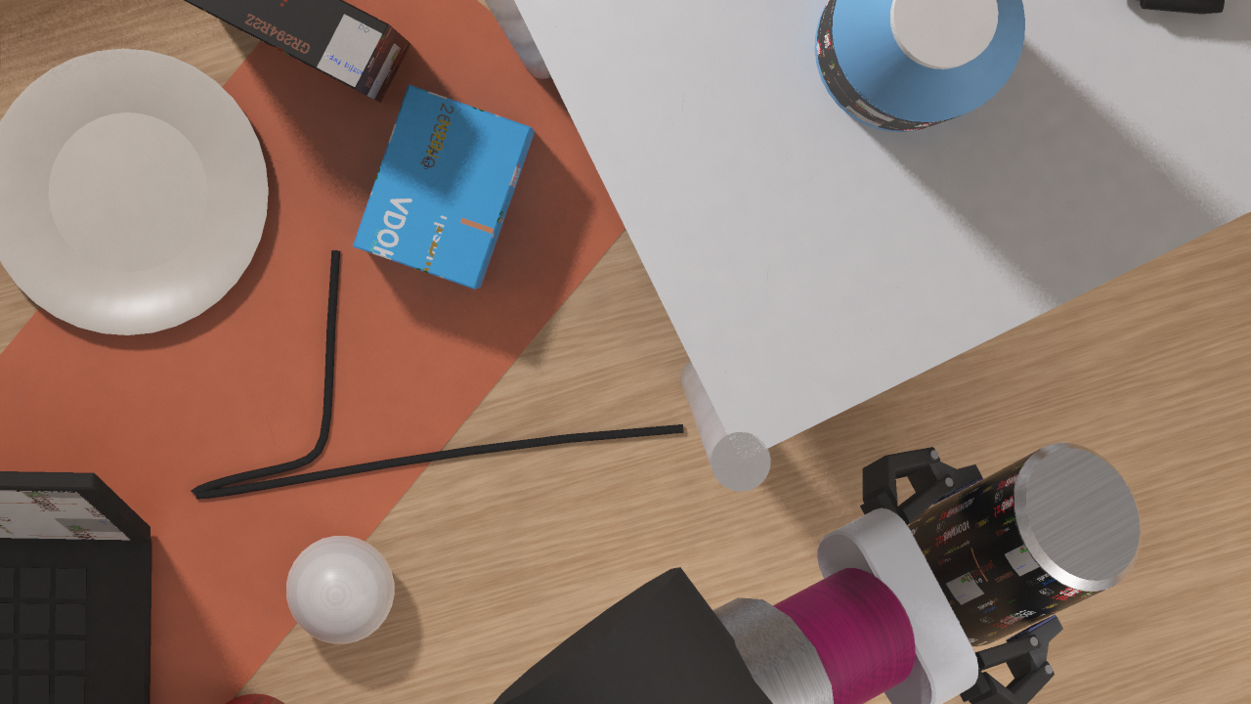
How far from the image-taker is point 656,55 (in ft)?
3.799

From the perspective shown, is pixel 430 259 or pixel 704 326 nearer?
pixel 704 326

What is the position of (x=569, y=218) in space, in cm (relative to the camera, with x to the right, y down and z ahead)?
(-3.0, -7.1, 184.0)

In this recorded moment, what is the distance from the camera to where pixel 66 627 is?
6.020 ft

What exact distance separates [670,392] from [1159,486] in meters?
0.265

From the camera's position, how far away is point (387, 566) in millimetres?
1814

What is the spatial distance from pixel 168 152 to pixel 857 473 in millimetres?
404

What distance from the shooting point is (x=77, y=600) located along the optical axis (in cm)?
183.5

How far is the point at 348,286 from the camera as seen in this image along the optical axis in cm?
184.2

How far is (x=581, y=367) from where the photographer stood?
1.844 meters

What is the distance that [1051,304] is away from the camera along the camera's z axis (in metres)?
1.161

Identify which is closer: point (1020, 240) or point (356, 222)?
point (1020, 240)

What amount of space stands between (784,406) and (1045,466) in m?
0.509

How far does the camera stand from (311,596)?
1793 mm

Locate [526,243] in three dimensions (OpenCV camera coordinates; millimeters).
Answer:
(-53, -57, 1841)

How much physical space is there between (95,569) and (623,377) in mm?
298

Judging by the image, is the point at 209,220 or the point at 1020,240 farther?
the point at 209,220

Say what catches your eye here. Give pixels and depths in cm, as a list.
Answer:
- ball (340, 590): 179.0 cm
- plate (128, 192): 183.6 cm
